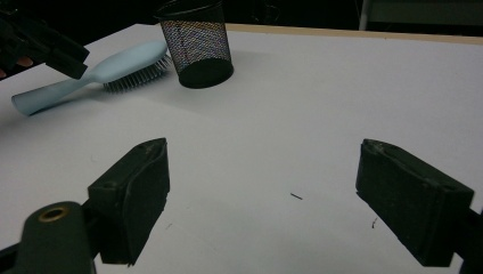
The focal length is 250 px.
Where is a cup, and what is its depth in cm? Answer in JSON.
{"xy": [191, 18], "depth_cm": 28.3}
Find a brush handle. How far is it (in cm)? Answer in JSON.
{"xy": [34, 99], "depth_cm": 35.1}
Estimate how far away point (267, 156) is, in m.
0.227
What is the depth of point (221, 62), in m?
0.331
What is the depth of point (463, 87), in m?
0.259
